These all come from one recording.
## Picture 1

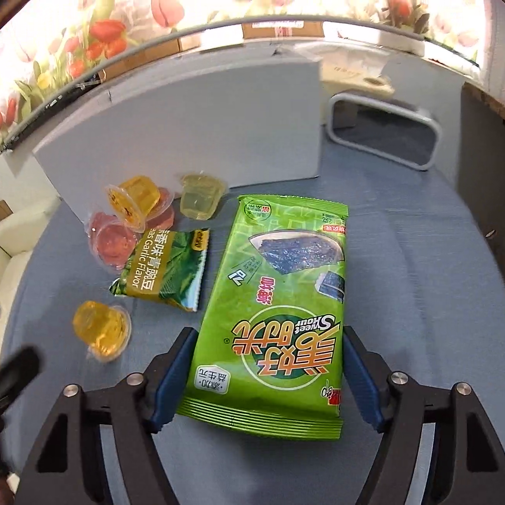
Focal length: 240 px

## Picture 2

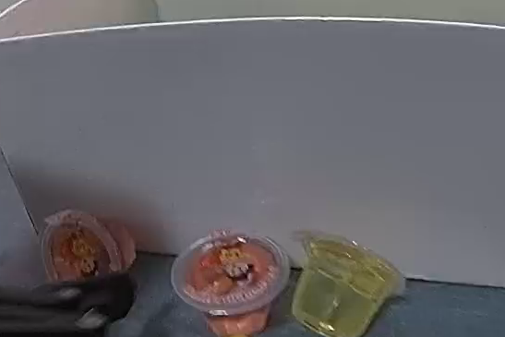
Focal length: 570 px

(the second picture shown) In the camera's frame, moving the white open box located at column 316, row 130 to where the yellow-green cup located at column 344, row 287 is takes 12 millimetres to the right, 60 millimetres down and 7 millimetres forward.
